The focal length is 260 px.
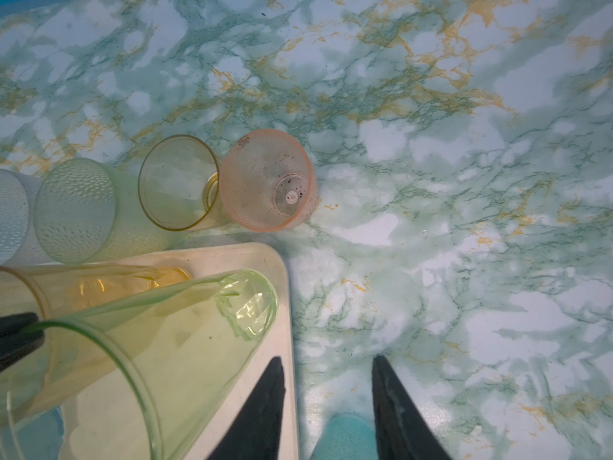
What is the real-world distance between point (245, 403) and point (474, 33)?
34.4 cm

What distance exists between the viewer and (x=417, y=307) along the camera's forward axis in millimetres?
243

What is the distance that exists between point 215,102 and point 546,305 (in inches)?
15.19

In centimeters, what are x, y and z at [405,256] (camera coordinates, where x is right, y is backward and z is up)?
(9.8, -24.8, -2.4)

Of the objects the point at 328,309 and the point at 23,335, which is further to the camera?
the point at 328,309

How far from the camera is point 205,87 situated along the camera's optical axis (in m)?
0.303

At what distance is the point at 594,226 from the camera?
218mm

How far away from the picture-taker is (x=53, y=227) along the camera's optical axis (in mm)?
211

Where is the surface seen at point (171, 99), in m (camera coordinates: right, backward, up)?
(-0.158, -0.311, 0.145)

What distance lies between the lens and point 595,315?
214 millimetres

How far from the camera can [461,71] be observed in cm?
24.8

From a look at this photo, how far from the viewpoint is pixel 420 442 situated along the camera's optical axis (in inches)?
2.35

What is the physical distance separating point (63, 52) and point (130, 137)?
0.490 ft

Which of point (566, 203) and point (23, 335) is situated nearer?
point (23, 335)

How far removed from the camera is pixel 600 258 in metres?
0.215

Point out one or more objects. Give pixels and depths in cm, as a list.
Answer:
- worktop (455, 159): 24.4 cm

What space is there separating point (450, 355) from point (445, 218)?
0.394ft

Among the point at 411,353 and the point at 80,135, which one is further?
the point at 80,135
